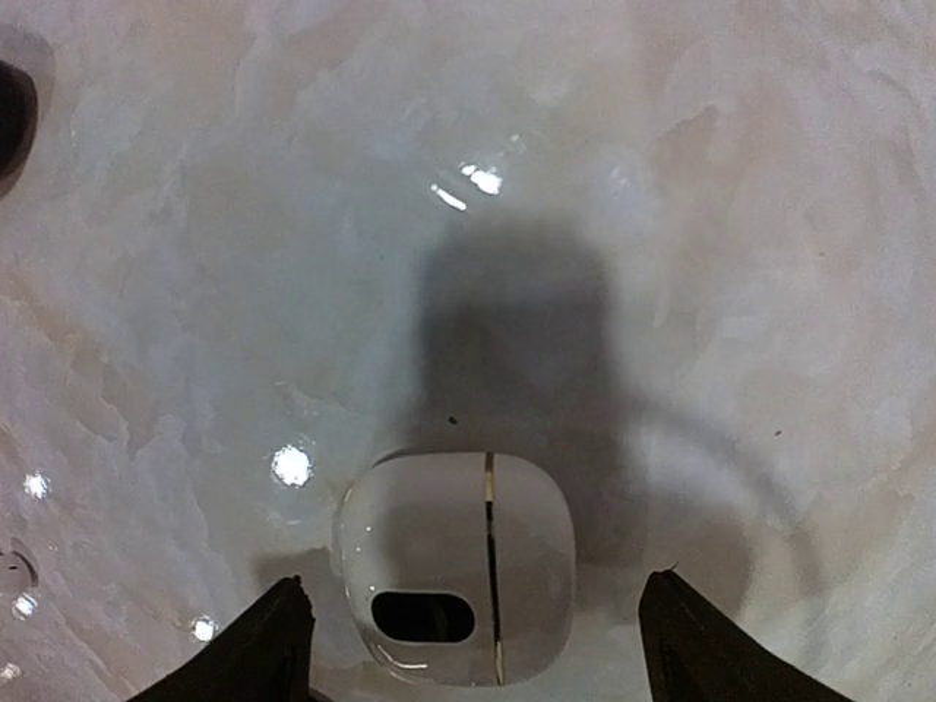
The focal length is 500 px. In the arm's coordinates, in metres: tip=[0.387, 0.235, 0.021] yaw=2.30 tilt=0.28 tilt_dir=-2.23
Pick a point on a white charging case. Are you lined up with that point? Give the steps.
White charging case: at (457, 541)
Spot straight below the gripper: (476, 605)
Offset right in the image ≈ -0.003 m
Offset up in the image ≈ 0.023 m
Image right, in the arm's axes = (cos(yaw), sin(yaw)) = (cos(2.30), sin(2.30)) = (-0.666, 0.746)
Image up, in the arm's axes = (-sin(yaw), cos(yaw)) = (-0.746, -0.666)
Move = offset right × image right + offset up × image up = -0.003 × (-0.666, 0.746) + 0.023 × (-0.746, -0.666) = (-0.015, -0.018) m
New position = tip + move = (0.387, 0.235) + (-0.015, -0.018) = (0.372, 0.217) m
Distance to move = √((-0.015)² + (-0.018)²) = 0.023 m
Lined up (within 0.02 m)? 0.023 ≥ 0.02, so no
